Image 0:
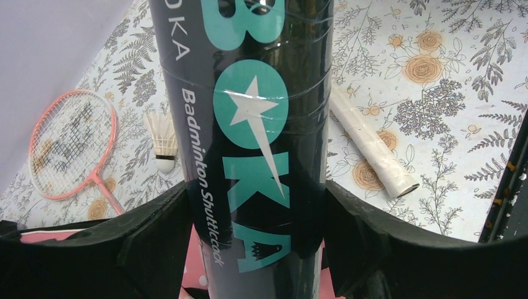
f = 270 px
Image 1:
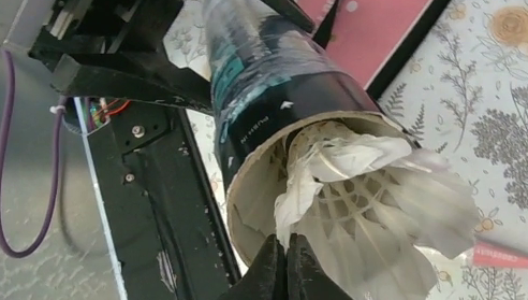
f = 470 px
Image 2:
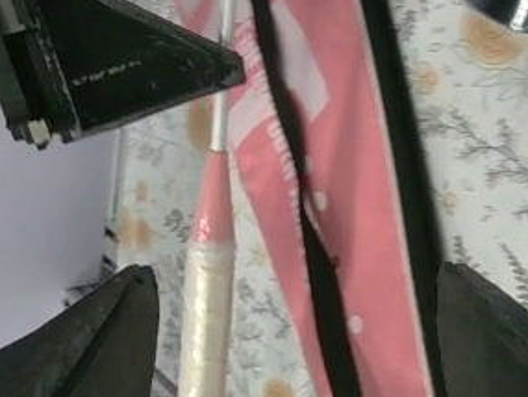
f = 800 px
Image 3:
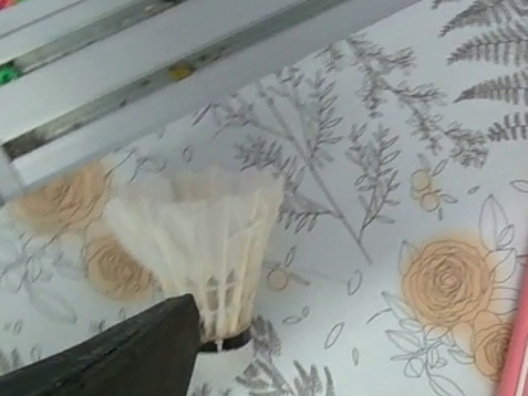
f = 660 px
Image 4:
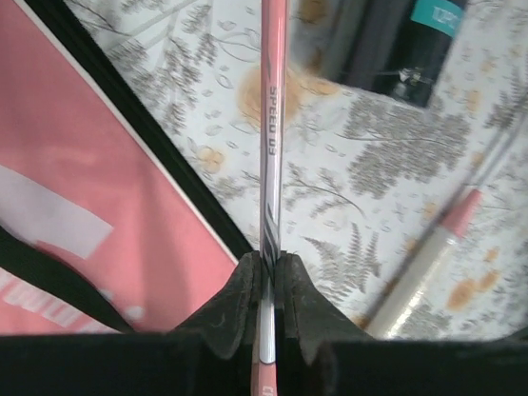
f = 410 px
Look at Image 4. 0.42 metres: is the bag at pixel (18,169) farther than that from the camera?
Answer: no
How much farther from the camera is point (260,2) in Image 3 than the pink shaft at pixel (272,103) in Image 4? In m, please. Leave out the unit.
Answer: 0.195
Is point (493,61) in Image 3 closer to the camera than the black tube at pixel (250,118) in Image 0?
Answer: no
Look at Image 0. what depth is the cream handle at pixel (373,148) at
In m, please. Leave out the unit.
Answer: 0.293
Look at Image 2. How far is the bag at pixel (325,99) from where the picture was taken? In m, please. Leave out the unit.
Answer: 0.478
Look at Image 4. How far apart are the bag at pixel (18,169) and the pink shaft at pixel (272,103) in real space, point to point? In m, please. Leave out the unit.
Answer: 0.140
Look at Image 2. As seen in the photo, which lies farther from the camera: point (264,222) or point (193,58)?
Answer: point (264,222)
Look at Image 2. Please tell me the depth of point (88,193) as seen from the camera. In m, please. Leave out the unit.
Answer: 0.837
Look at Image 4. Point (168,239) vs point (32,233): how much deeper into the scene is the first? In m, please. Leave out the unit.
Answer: 0.034
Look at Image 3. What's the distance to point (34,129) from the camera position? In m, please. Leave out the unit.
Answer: 0.307
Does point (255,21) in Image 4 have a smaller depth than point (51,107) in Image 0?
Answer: yes
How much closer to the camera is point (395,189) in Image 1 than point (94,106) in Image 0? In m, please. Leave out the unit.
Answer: 0.348
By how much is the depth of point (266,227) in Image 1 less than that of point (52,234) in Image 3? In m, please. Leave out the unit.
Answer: 0.122
